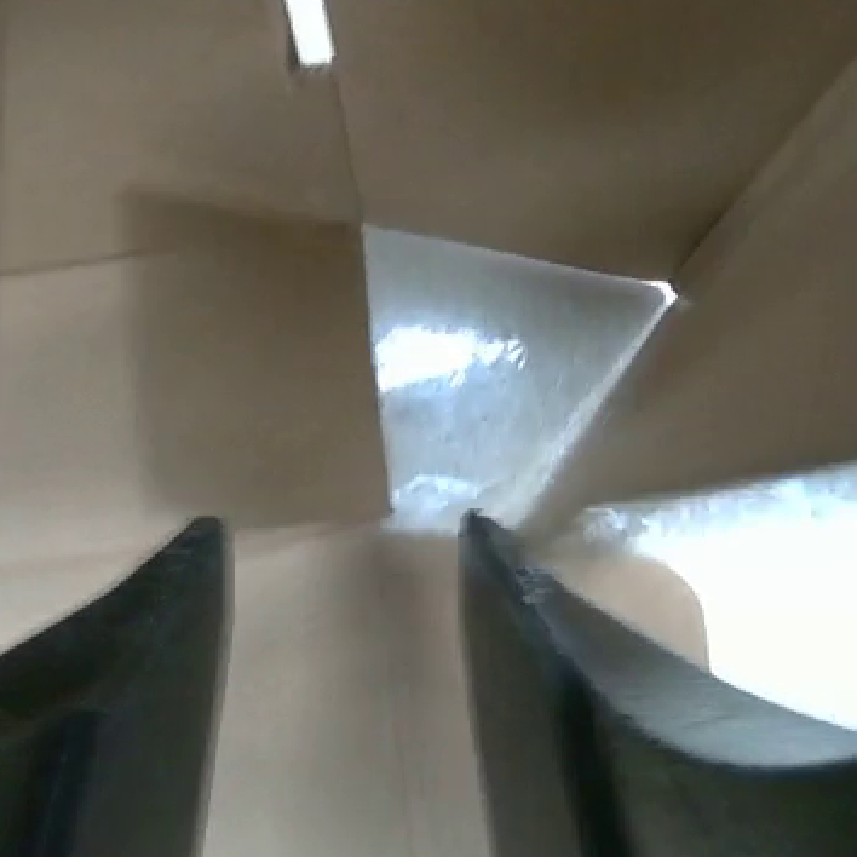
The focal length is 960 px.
sideways offset the cardboard @ [587, 25] vs gripper
Give it in inches.
Answer: right: 1.3 inches
Along the gripper's pointing direction, would the cardboard @ [587, 25] lie beyond a 2 inches advance? (Y/N)
Answer: N
